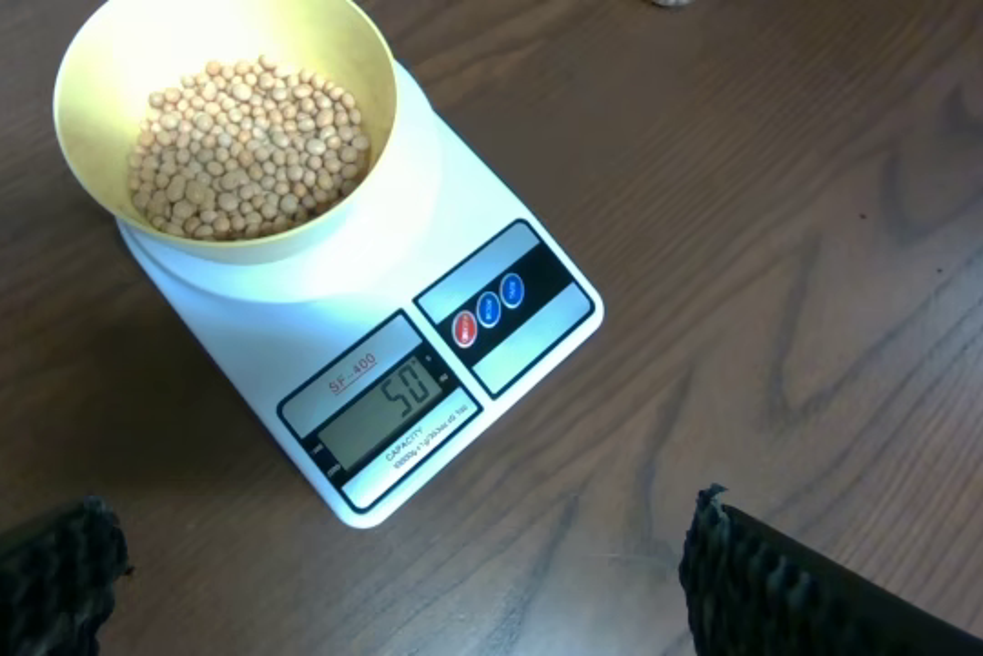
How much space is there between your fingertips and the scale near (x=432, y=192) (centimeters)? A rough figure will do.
19 centimeters
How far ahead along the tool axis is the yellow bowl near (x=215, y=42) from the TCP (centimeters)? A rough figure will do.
21 centimeters
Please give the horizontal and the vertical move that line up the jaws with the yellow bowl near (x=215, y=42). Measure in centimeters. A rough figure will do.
Left by 8 centimeters and up by 7 centimeters
